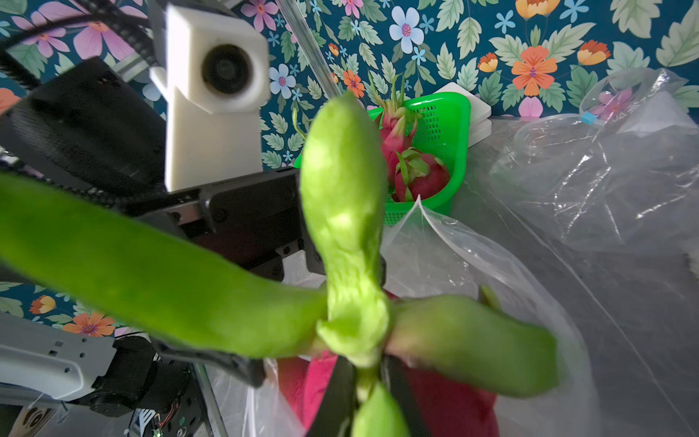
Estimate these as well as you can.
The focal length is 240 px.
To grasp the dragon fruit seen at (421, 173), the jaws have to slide right.
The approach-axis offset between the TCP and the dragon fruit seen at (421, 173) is 10.7 inches.
